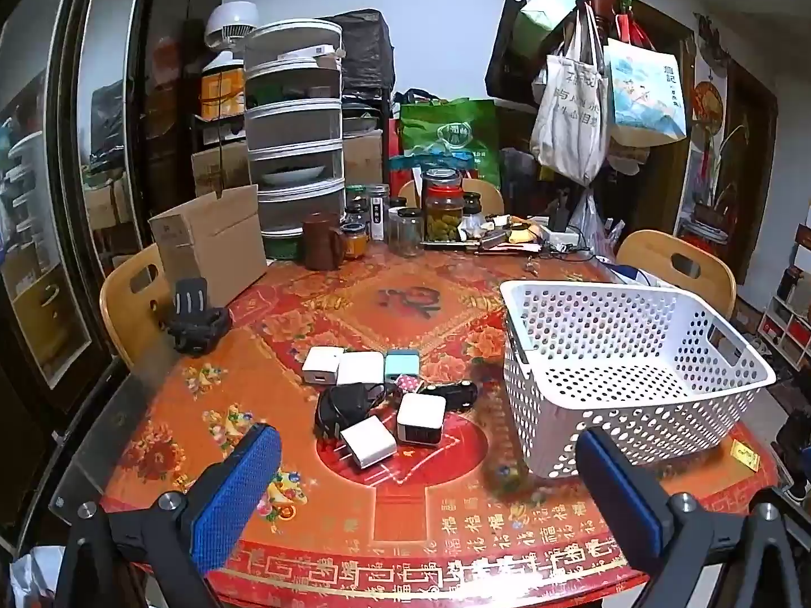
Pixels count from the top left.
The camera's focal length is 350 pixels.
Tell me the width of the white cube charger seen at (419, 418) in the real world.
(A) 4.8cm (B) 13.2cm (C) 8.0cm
A

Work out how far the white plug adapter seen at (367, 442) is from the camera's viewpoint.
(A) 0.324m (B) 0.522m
A

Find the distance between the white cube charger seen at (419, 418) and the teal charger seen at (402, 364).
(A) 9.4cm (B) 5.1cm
A

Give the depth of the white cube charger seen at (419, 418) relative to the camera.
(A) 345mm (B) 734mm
A

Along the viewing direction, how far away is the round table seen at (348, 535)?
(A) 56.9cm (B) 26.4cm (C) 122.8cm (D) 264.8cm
B

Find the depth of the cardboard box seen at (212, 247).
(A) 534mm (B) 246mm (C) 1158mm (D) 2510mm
A

